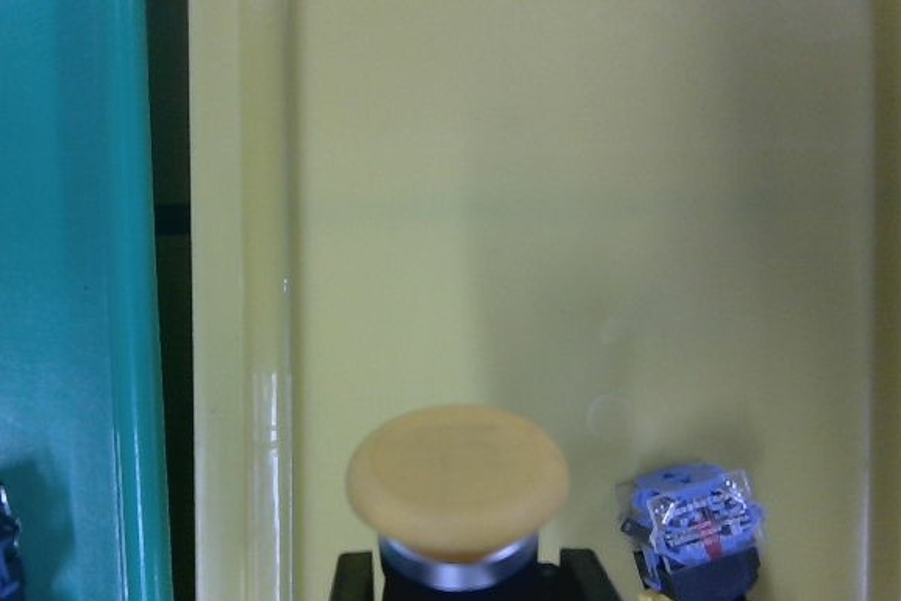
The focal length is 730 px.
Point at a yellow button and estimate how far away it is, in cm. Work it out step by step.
Location: (456, 481)
Edge pixels: (368, 524), (546, 435)
Size in the image = √((546 - 368)² + (524 - 435)²) = 199 px
Actual size ≈ 4.2 cm
Depth = focal length · actual size / size in the image = 730 · 4.2 / 199 = 15.4 cm
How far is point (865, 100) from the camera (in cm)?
25.2
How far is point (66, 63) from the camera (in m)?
0.227
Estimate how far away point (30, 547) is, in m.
0.229
